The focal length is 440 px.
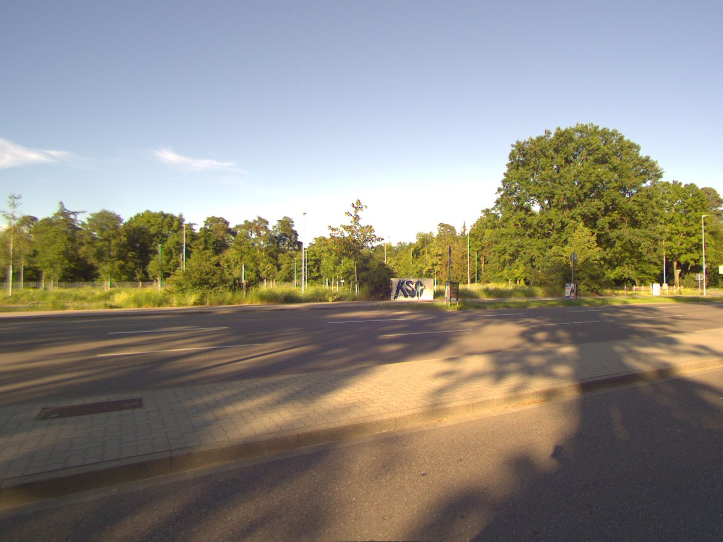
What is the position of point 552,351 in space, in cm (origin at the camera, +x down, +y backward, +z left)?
(137, -763, -337)

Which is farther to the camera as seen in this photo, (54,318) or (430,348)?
(54,318)

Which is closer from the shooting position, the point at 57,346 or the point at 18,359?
the point at 18,359

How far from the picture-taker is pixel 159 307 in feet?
62.3

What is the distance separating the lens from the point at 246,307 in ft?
64.0

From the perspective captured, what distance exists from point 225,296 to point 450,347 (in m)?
17.5

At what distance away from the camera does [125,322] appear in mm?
13934

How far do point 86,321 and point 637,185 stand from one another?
53.1 meters

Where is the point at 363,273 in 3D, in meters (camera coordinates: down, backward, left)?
(0.13, -28.81, -0.14)

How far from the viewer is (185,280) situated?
79.4 ft

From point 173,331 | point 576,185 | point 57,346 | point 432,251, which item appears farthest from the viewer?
point 432,251

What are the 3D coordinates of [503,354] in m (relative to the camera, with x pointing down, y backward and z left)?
(1.36, -7.38, -2.40)

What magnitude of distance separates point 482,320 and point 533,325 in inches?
69.3

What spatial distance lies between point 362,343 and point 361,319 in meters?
4.92

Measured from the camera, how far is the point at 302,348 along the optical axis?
29.2 ft

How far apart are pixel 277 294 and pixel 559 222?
44.3 meters

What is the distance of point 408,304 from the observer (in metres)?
21.5

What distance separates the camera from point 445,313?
1651cm

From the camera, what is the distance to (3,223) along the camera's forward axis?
35.4m

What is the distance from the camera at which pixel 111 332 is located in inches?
443

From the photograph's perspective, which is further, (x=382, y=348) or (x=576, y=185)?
(x=576, y=185)

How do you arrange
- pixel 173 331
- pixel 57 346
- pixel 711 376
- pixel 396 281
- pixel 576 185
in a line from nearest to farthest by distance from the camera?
pixel 711 376, pixel 57 346, pixel 173 331, pixel 396 281, pixel 576 185

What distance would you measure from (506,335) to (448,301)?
36.8ft
